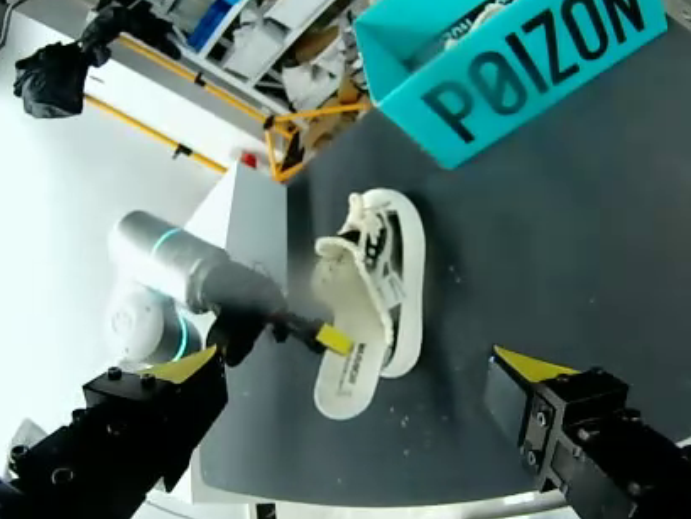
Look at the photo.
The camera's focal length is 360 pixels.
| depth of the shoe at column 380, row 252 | 42.3 centimetres |
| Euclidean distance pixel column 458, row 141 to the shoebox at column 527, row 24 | 17.9 centimetres |
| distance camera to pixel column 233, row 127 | 231.0 centimetres |
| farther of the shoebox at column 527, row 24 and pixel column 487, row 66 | pixel column 487, row 66 |
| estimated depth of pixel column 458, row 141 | 42.4 centimetres |
